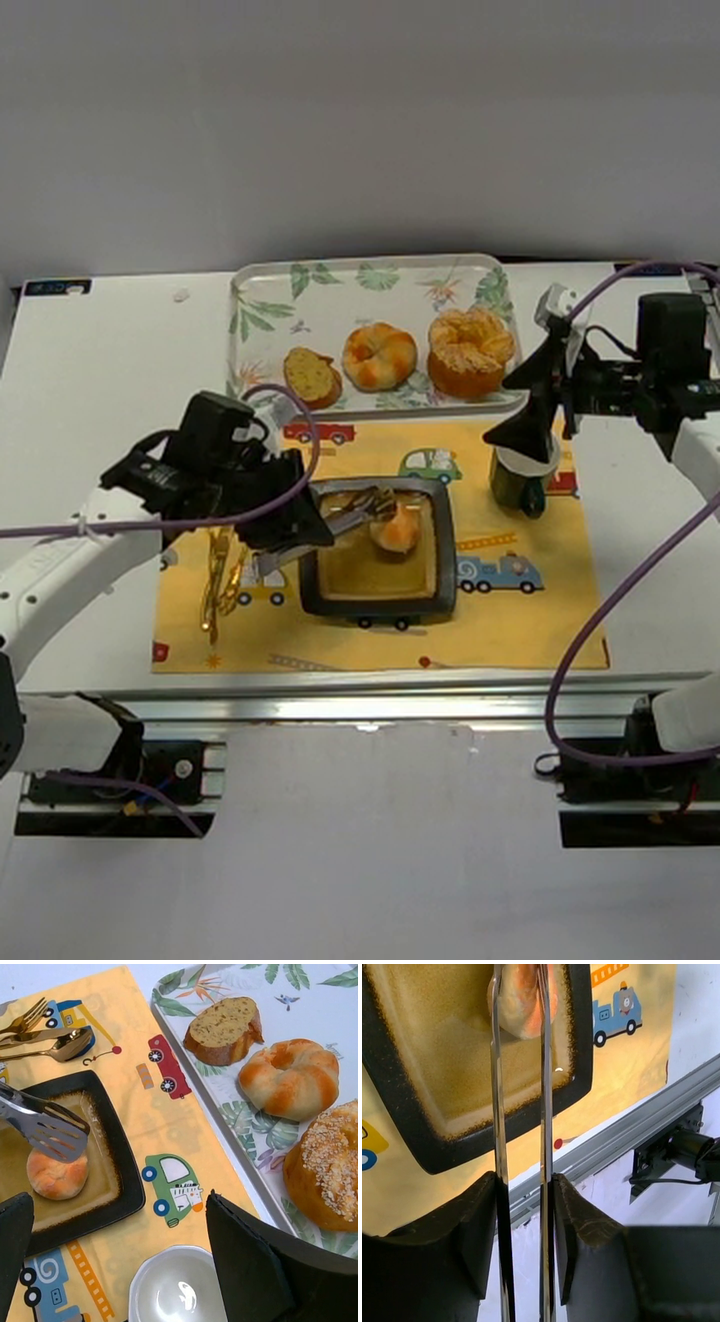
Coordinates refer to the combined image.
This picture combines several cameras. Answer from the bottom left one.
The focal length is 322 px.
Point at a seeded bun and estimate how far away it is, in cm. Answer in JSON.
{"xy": [341, 1169], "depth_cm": 27.9}
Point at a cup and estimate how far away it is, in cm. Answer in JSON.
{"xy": [182, 1304], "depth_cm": 31.6}
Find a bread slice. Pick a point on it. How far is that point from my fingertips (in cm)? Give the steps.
Where the fingertips would meet: pixel (119, 1201), depth ≈ 14.9 cm
Bread slice: pixel (223, 1030), depth ≈ 41.1 cm
Forward = object depth − fingertip depth = 41.1 − 14.9 = 26.2 cm
Right of the fingertips ≈ 12.3 cm
Down from the fingertips ≈ -19.1 cm
Total distance = √(forward² + right² + down²) = √(26.2² + 12.3² + (-19.1)²) = 34.7 cm
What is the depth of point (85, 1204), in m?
0.359
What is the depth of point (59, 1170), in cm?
33.8
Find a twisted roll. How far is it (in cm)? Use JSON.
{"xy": [289, 1066], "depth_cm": 38.7}
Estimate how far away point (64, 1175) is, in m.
0.338
